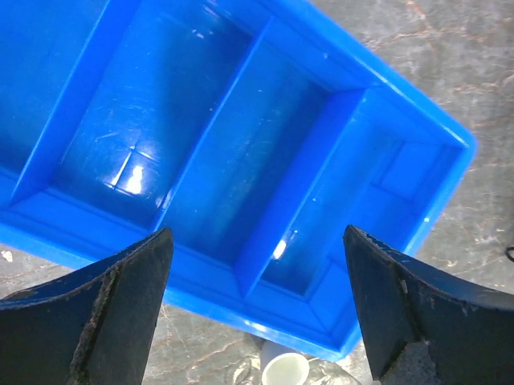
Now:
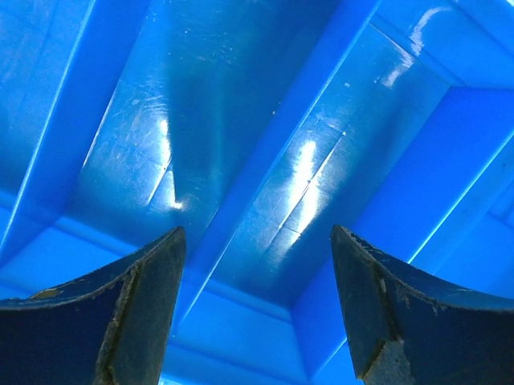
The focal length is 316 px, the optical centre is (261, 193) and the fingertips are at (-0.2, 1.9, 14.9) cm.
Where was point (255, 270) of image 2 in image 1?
[202, 233]
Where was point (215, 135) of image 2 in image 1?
[169, 125]
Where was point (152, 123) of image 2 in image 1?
[124, 115]
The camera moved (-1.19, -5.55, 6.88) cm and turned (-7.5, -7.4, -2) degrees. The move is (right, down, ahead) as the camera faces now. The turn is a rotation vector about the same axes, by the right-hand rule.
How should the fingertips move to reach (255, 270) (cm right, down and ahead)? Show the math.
Same point in image 1: (202, 233)
Lens distortion: small
Without the rotation = (202, 233) rotated by (7.5, 7.4, 2) degrees = (243, 190)
Shift in y = 190 − 270 = -80 px
Pixels from centre = 190 − 193 = -3 px
Depth = (focal length × move down − pixels from centre × move ahead) / shift = (316 × (-5.55) − (-3) × 6.88) / (-80) = (-1753.8 − (-20.64)) / (-80) = -1733.16 / (-80) = 21.7 cm
Right of the camera = (x − centre x) × depth / focal length = (255 − 261) × 21.7 / 316 = -0.4 cm
Down from the camera = (y − centre y) × depth / focal length = (270 − 193) × 21.7 / 316 = 5.3 cm
From the fingertips = (right, down, depth) − fingertips = (-0.4, 5.3, 21.7) − (-0.2, 1.9, 14.9) = (-0.2, 3.4, 6.8) cm
Would closing now pinch that exact spot? no
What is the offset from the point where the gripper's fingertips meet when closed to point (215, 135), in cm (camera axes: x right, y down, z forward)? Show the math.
Same point in image 1: (169, 125)
Lens distortion: small
Without the rotation = (169, 125) rotated by (7.5, 7.4, 2) degrees = (212, 80)
Shift in y = 80 − 135 = -55 px
Pixels from centre = 80 − 193 = -113 px
Depth = (focal length × move down − pixels from centre × move ahead) / shift = (316 × (-5.55) − (-113) × 6.88) / (-55) = (-1753.8 − (-777.44)) / (-55) = -976.36 / (-55) = 17.8 cm
Right of the camera = (x − centre x) × depth / focal length = (215 − 261) × 17.8 / 316 = -2.6 cm
Down from the camera = (y − centre y) × depth / focal length = (135 − 193) × 17.8 / 316 = -3.3 cm
From the fingertips = (right, down, depth) − fingertips = (-2.6, -3.3, 17.8) − (-0.2, 1.9, 14.9) = (-2.4, -5.2, 2.9) cm
Would closing now pinch that exact spot? no
